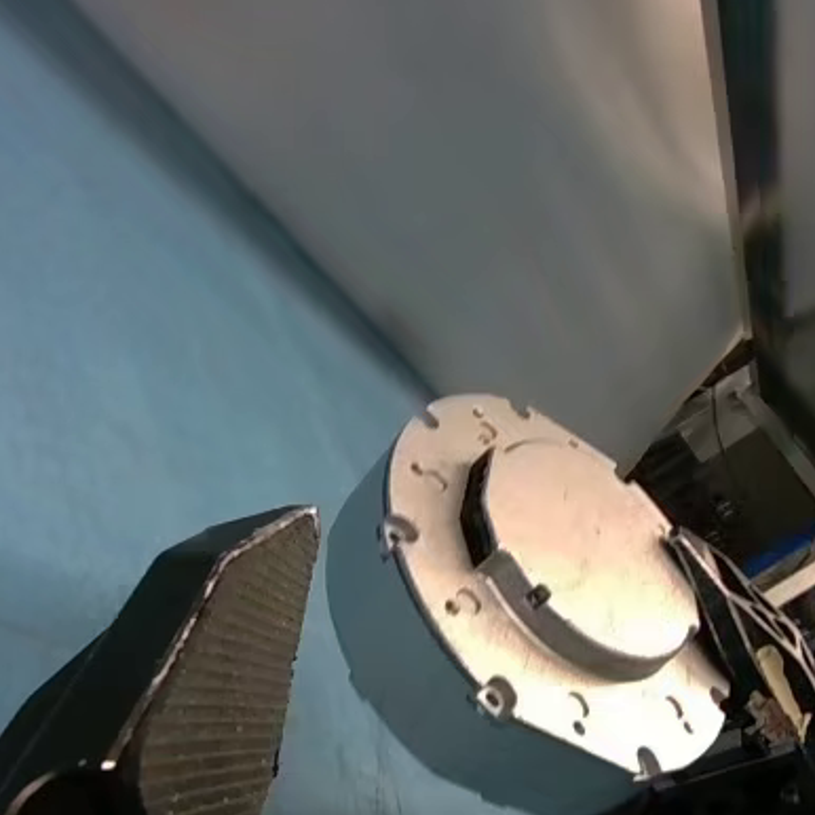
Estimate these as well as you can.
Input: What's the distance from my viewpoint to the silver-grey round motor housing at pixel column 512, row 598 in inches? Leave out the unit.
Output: 5.4
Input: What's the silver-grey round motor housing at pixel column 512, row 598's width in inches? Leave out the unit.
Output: 2.9
